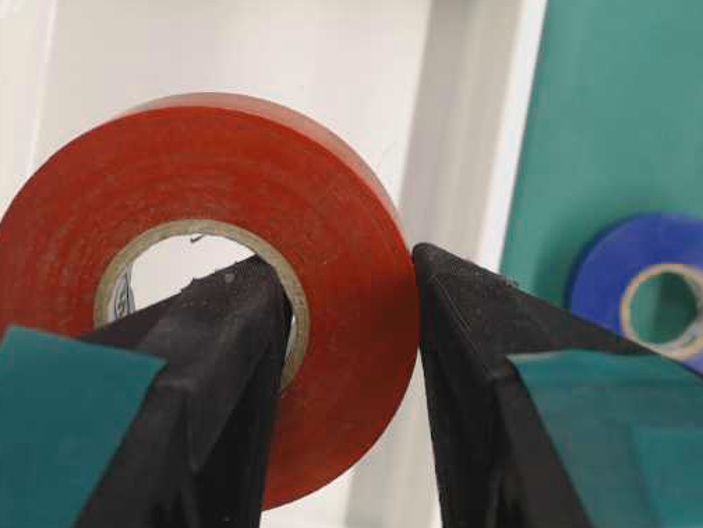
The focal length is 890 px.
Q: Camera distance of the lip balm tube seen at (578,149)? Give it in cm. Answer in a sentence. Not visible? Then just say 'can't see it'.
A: can't see it
Q: How far from the camera would you say the white case seen at (488,74) is? Give it in cm. Tell me briefly. Not visible? Then just say 'can't see it'.
A: 34.9 cm from the camera.
Q: From the camera, how far is the point at (402,215)? Give it in cm. Tell me briefly.
A: Depth: 37.2 cm.
Q: Can you tell if the point at (318,275) is closer to the camera than the point at (269,525)?
A: yes
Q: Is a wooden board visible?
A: no
